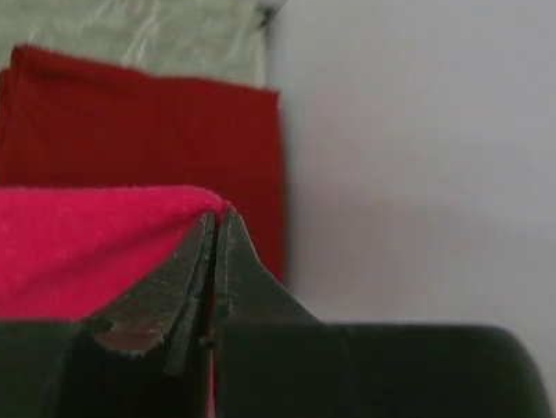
The picture puts the spot at pixel (186,240) at a depth of 120 mm.
From the viewpoint of this photo, the darker red t-shirt near (137,142) is 503 mm away.
Out of the spot at pixel (508,174) and the spot at pixel (210,84), the one further from the camera is the spot at pixel (210,84).
Comparing how far the spot at pixel (411,296) and the spot at pixel (210,40) are from the camera, the farther is the spot at pixel (210,40).
The spot at pixel (139,29) lies at roughly 562 mm from the camera.
Along the camera's viewing axis, the spot at pixel (509,160) is 323 mm out.
